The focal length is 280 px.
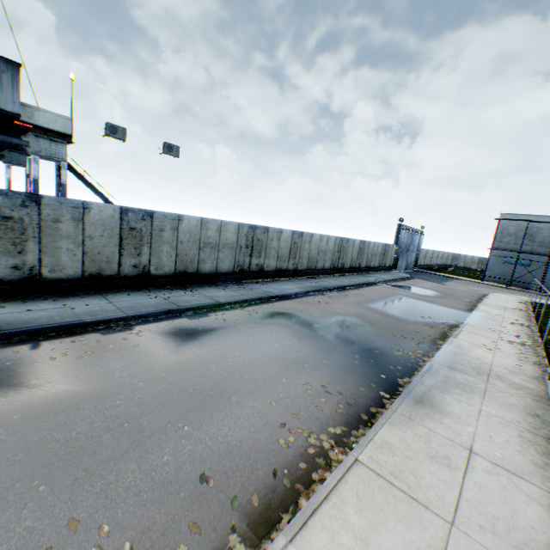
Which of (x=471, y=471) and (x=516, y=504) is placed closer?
(x=516, y=504)

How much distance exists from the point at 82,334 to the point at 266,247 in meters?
11.5

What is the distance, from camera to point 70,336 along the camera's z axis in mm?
7449

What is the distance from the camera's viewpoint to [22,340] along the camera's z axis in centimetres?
689

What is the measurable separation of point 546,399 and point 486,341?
182 inches

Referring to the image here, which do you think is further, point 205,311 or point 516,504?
point 205,311

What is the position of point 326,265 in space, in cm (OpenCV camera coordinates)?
(436, -77, 2347)

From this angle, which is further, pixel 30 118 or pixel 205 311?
pixel 30 118

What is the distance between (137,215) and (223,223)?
4.35 meters

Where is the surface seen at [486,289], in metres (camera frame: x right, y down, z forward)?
(25.13, 1.68, 32.62)

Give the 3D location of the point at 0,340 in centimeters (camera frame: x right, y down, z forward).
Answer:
(-668, 160, 669)

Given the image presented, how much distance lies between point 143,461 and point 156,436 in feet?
1.67

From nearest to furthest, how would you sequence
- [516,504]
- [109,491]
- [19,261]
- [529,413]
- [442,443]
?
[109,491]
[516,504]
[442,443]
[529,413]
[19,261]

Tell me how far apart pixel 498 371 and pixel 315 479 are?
7892 millimetres

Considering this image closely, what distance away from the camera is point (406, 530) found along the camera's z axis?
344cm

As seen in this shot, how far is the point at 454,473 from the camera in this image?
14.6 ft

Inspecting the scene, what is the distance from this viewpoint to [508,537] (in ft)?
11.6

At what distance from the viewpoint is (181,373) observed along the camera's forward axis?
255 inches

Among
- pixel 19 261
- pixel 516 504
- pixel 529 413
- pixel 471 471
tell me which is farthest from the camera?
pixel 19 261

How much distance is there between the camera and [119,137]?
13.0 m

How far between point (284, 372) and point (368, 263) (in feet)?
82.8

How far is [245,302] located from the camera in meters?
12.8

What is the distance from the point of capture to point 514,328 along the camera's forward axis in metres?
14.6
